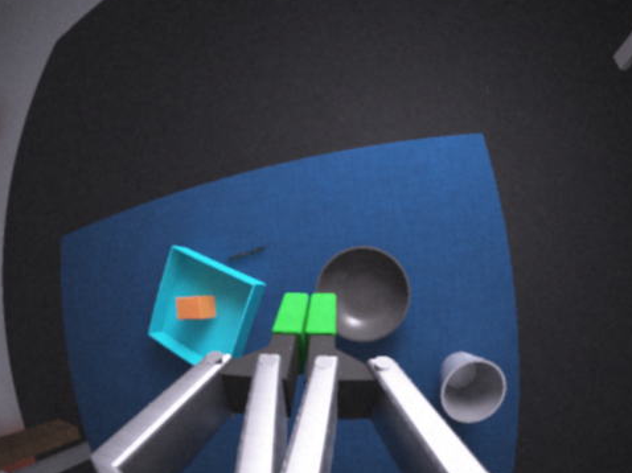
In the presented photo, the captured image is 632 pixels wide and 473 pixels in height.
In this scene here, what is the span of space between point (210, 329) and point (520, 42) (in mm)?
2106

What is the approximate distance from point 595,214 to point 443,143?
137.1 centimetres

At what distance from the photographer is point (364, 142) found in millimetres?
1437

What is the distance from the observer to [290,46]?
1.66m

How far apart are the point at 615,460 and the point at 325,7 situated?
336.8cm

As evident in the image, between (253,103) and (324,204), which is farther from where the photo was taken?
(253,103)

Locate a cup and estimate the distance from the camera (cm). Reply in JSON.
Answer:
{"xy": [471, 387], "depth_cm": 34.2}

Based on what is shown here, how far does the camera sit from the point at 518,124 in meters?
1.25

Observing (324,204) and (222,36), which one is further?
(222,36)

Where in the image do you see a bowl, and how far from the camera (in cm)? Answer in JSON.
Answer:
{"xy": [365, 292], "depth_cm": 41.5}

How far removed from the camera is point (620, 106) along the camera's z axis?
3.540 feet

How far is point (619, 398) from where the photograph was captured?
0.86m

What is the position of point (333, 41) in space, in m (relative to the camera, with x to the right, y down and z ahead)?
(0.091, -1.179, 1.588)

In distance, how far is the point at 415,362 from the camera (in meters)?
0.39

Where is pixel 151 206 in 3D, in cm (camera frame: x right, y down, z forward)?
(-32.6, -6.4, 54.6)

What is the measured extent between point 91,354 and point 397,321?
68.3 centimetres

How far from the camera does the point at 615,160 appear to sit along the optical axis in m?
1.07

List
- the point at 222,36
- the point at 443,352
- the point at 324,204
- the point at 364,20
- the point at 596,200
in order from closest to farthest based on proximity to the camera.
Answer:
the point at 443,352, the point at 324,204, the point at 596,200, the point at 364,20, the point at 222,36

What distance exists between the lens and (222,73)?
176.0cm

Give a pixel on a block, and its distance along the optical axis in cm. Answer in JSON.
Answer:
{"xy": [196, 307], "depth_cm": 43.3}

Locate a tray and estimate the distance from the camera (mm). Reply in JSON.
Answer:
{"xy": [226, 303], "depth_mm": 468}
